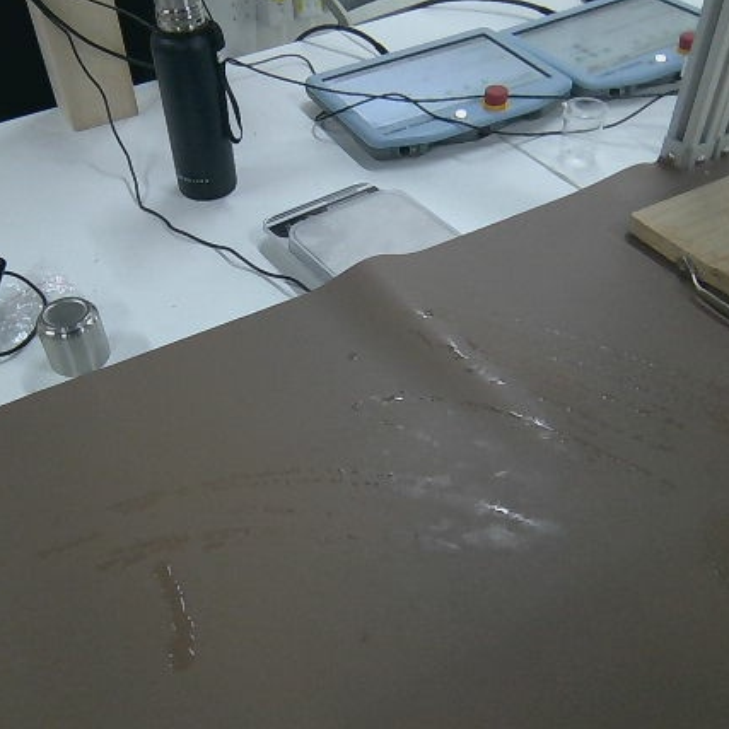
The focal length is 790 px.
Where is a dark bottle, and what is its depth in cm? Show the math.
Pixel: (186, 40)
Edge pixels: (162, 98), (225, 92)
Span in the image = sqrt((225 - 162)**2 + (98 - 92)**2) = 63 px
True span ~ 6.8 cm
Depth = focal length * true span / span in the image = 790 * 6.8 / 63 = 85.3 cm
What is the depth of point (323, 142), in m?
1.014
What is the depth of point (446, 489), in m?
0.491
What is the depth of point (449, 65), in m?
1.069
